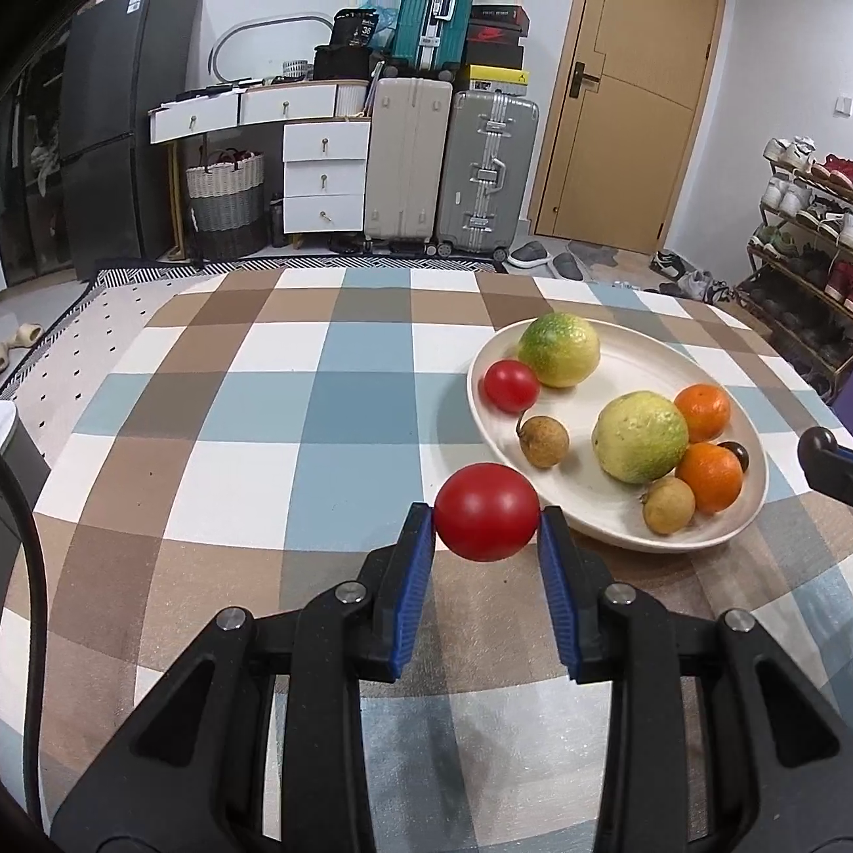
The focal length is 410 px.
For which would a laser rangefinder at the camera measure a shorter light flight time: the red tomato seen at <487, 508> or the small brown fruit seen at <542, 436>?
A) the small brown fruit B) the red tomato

B

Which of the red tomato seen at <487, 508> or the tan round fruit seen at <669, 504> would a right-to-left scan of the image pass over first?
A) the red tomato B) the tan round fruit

B

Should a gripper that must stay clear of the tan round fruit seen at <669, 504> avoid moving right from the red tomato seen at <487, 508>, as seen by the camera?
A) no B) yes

B

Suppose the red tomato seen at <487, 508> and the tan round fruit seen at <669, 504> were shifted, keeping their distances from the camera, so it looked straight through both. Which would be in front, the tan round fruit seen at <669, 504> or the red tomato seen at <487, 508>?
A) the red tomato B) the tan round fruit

A

